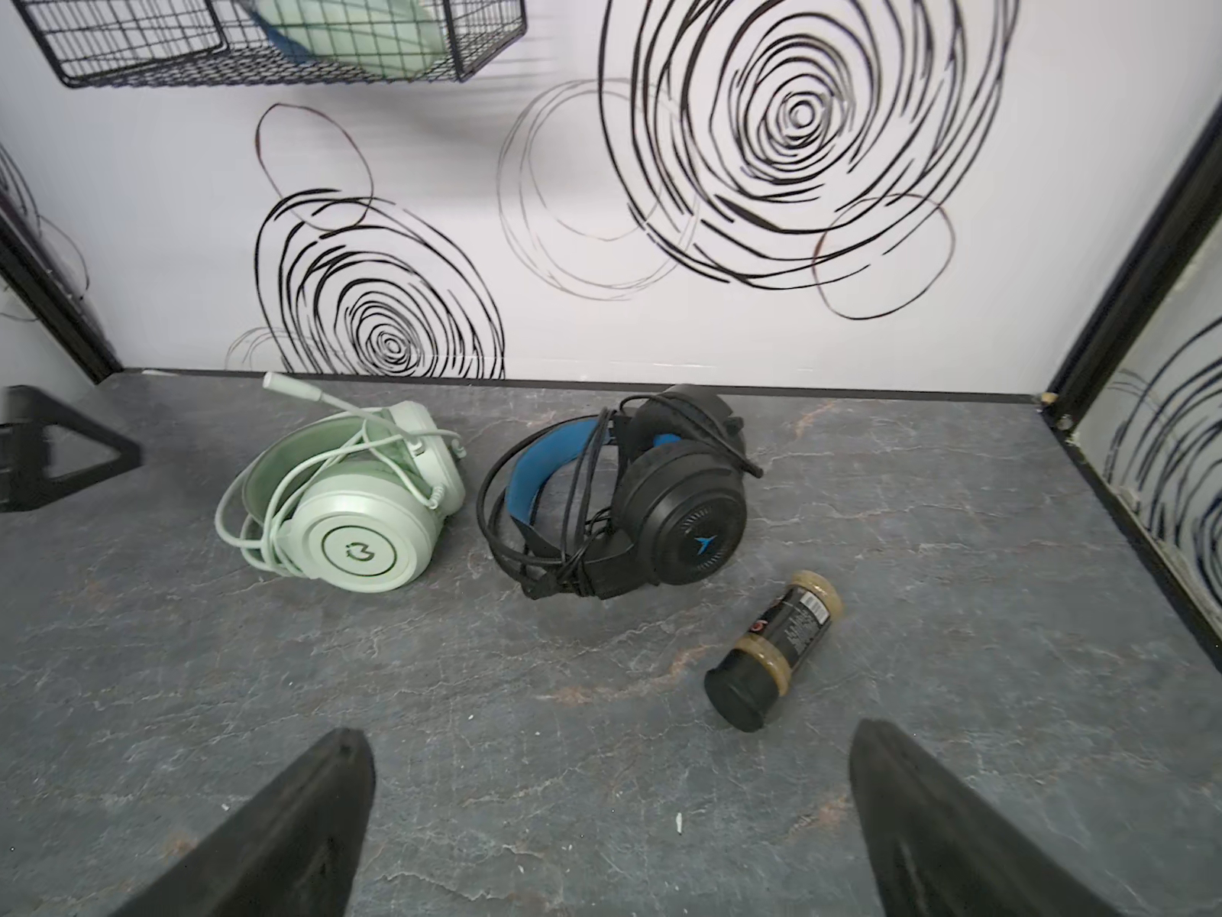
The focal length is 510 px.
1. If the camera's axes are x right, y down, z forward, what are the coordinates of the small dark bottle relative to the camera, in millimetres?
85, 125, 308
2. Assuming the axes x right, y down, z forward, what is the location of the black headphones in millimetres relative to the camera?
39, 45, 339
